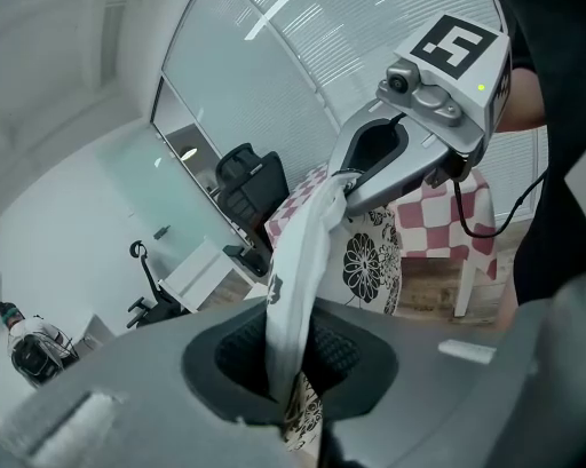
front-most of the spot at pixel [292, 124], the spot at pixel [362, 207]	The spot at pixel [362, 207]
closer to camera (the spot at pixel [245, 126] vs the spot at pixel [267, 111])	The spot at pixel [267, 111]
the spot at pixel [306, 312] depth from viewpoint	8.1 centimeters
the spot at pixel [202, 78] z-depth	94.6 centimeters
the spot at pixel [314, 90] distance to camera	77.8 centimeters
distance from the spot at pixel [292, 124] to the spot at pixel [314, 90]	26.2 centimeters
